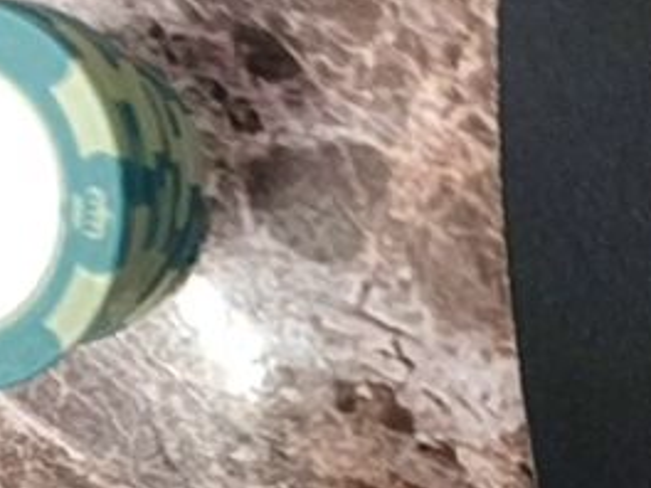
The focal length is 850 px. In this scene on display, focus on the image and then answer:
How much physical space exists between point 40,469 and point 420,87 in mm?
75

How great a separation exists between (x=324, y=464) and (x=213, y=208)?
0.036 m

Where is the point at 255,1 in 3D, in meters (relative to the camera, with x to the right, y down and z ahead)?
(-0.009, -0.029, 0.100)

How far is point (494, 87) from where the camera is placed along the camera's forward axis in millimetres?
96

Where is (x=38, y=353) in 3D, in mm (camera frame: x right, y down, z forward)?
(-28, 10, 78)

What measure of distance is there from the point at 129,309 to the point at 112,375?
0.023 meters

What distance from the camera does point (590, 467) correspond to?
0.326 ft

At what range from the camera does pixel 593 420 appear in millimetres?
99

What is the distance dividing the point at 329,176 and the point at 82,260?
0.117ft

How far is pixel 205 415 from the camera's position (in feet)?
0.358

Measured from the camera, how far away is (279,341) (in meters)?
0.106

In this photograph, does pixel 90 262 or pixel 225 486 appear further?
pixel 225 486

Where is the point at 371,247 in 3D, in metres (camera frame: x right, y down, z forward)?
(0.005, 0.000, 0.102)

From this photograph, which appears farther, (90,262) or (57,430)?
(57,430)

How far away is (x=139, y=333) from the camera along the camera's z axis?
0.109 metres

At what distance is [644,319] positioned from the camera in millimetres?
96

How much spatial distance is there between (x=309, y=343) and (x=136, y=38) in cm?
4.4

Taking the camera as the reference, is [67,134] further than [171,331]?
No

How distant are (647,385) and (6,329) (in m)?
0.073

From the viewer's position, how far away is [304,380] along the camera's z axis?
106 millimetres

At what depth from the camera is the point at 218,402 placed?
109 mm
